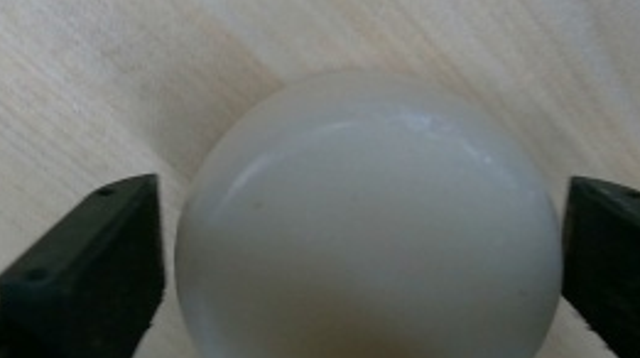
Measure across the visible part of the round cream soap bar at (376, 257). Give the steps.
Actual span ≈ 5.6 cm
Endpoints: (175, 257), (560, 257)
Span in the image = 560 − 175 = 385 px
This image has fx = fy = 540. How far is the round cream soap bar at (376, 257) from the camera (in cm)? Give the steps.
Distance from the camera = focal length × actual span ÷ span in the image = 540 × 5.6 ÷ 385 = 7.9 cm
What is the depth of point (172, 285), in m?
0.119
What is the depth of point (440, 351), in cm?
7.7
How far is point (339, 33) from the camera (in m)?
0.107
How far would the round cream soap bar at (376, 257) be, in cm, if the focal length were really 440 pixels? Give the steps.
Distance from the camera = focal length × actual span ÷ span in the image = 440 × 5.6 ÷ 385 = 6.4 cm
